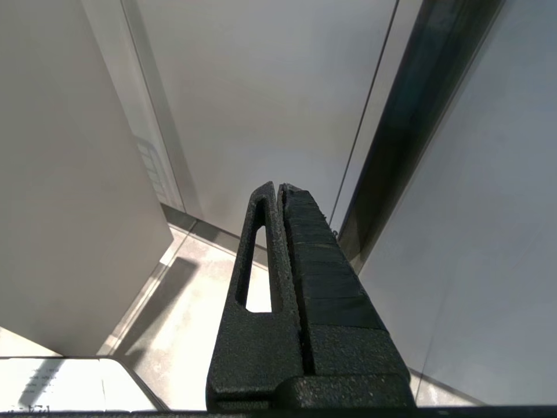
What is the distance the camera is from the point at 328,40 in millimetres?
353

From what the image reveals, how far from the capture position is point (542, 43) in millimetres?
223

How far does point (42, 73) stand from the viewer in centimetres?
33.0

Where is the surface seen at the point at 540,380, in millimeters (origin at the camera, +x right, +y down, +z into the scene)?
(318, 209, 477)

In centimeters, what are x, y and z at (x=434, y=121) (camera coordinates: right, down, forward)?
(12.4, -7.0, 31.0)

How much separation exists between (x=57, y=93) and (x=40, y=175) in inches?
3.44

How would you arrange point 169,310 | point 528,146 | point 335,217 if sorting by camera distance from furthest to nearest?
point 169,310
point 335,217
point 528,146

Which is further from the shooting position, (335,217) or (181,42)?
(335,217)

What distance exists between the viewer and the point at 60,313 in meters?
0.50

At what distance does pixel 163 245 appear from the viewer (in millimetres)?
730

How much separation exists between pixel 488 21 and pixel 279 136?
0.27 metres

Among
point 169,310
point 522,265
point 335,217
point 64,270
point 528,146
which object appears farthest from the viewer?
point 169,310

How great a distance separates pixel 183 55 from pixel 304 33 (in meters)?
0.16

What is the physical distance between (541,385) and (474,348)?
0.269 feet

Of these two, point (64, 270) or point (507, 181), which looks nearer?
point (507, 181)

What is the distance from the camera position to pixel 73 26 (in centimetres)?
34.3

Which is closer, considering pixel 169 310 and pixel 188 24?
pixel 188 24

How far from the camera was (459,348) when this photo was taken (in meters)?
0.53

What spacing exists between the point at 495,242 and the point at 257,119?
291 mm

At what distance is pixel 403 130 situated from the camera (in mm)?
398

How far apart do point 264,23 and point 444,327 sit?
0.43m

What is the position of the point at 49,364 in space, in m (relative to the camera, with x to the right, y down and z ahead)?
(-0.328, 0.222, 0.506)

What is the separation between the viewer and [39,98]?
1.109ft
